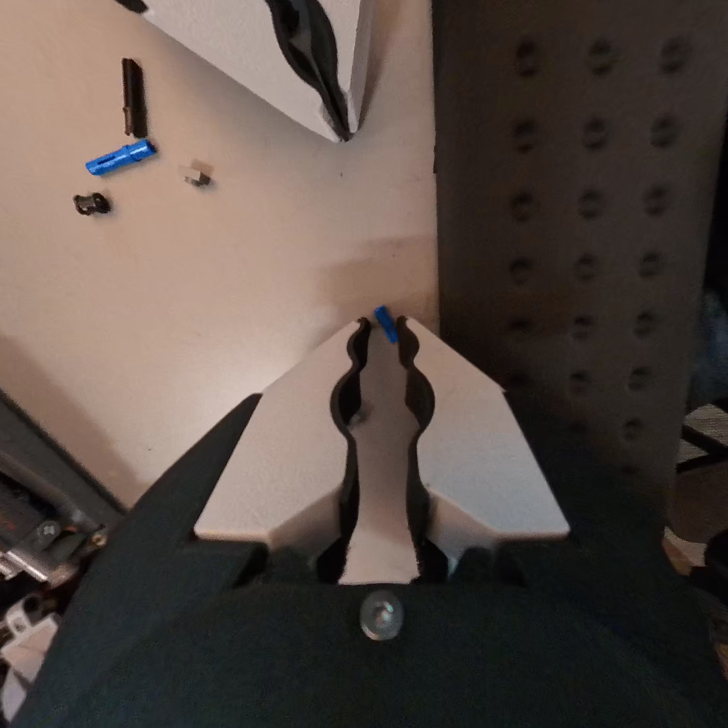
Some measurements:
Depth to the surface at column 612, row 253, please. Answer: approximately 124 mm
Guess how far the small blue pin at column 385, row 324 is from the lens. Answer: approximately 151 mm
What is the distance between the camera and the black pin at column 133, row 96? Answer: approximately 132 mm
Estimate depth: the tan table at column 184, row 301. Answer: approximately 154 mm
